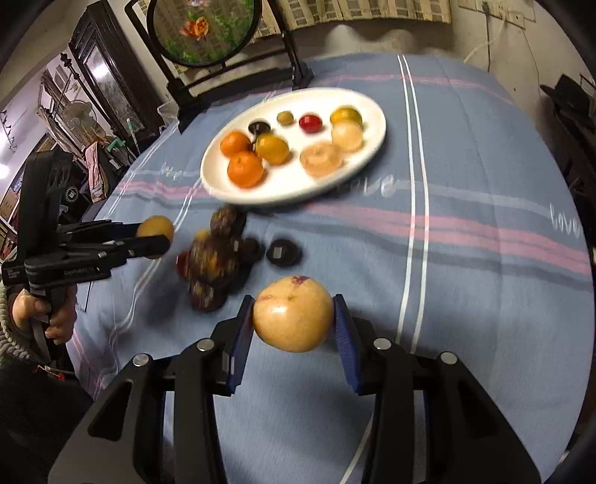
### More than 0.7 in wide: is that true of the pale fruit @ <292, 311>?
yes

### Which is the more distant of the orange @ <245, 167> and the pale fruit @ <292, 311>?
the orange

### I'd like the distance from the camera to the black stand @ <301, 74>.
roughly 15.5 in

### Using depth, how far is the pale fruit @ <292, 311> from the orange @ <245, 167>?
roughly 7.8 in

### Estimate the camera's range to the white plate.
roughly 10.3 in

